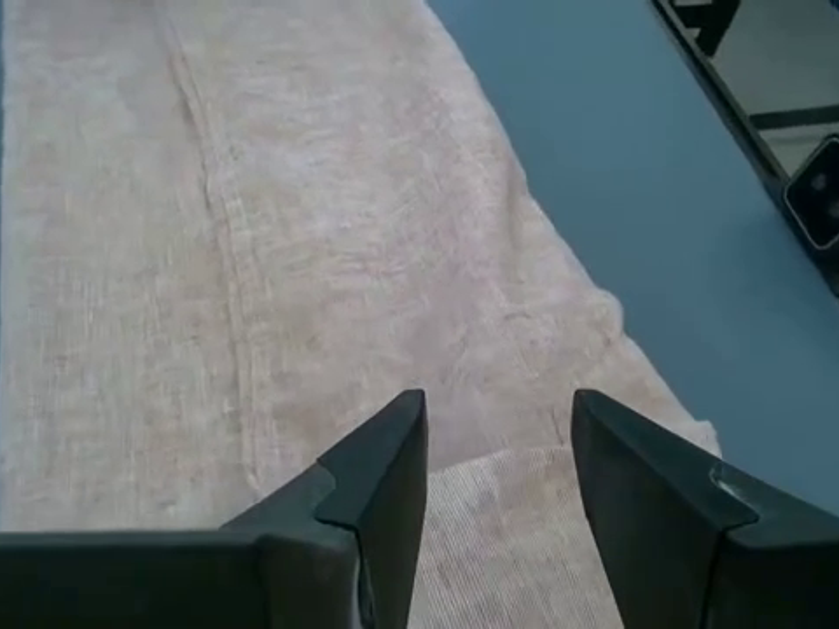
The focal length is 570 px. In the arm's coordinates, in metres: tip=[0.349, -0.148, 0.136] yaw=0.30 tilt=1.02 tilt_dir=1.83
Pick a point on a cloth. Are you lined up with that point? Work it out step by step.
Cloth: at (289, 255)
Spot straight below the gripper: (455, 580)
Gap right in the picture ≈ -0.083 m
Gap up in the picture ≈ 0.148 m
Picture right, in the arm's axes = (cos(yaw), sin(yaw)) = (cos(0.30), sin(0.30)) = (0.955, 0.296)
Picture up, in the arm's axes = (-sin(yaw), cos(yaw)) = (-0.296, 0.955)
Move = gap right × picture right + gap up × picture up = -0.083 × (0.955, 0.296) + 0.148 × (-0.296, 0.955) = (-0.123, 0.117) m
Goal = tip + move = (0.349, -0.148) + (-0.123, 0.117) = (0.226, -0.031) m
Length of the move = √((-0.123)² + 0.117²) = 0.170 m
Lined up (within 0.02 m)? 0.170 ≥ 0.02, so no
